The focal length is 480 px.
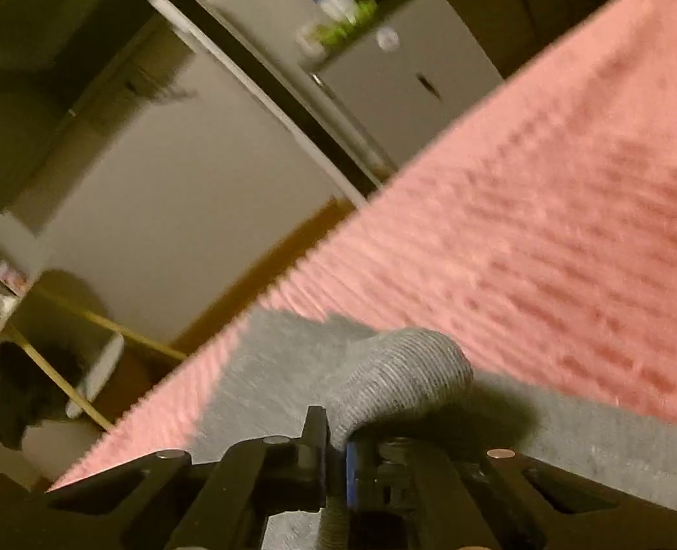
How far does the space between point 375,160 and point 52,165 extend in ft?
3.841

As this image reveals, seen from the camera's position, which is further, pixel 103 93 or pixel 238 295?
pixel 238 295

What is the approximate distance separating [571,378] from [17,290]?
1703mm

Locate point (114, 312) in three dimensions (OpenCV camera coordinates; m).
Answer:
(-0.905, 0.145, 1.804)

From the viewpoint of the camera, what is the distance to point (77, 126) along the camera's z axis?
1.495 metres

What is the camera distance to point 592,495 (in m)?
0.065

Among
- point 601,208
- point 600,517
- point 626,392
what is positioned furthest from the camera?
point 601,208

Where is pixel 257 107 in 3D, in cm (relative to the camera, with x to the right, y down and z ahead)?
(-27.9, -58.7, 160.3)

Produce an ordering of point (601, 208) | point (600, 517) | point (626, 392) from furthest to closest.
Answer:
point (601, 208)
point (626, 392)
point (600, 517)

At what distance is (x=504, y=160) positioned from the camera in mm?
289

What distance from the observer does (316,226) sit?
1824 millimetres

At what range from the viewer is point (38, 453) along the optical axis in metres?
1.617

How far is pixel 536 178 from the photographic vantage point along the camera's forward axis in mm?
258

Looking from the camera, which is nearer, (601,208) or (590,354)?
(590,354)

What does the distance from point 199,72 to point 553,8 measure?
1163mm

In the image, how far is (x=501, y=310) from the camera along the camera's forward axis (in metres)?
0.217

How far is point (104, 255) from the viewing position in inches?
67.36

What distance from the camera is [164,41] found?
1433 mm

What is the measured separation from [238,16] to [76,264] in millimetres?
1107

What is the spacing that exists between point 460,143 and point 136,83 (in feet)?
4.900

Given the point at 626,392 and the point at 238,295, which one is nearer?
the point at 626,392

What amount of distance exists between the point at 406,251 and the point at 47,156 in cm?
169.7

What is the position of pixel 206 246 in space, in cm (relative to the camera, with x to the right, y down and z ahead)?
(-50.1, -11.0, 178.1)
